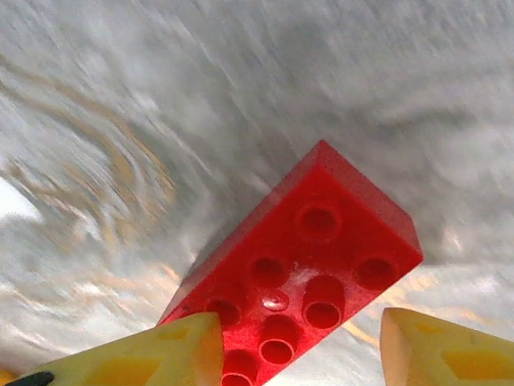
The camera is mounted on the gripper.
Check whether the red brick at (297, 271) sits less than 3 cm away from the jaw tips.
yep
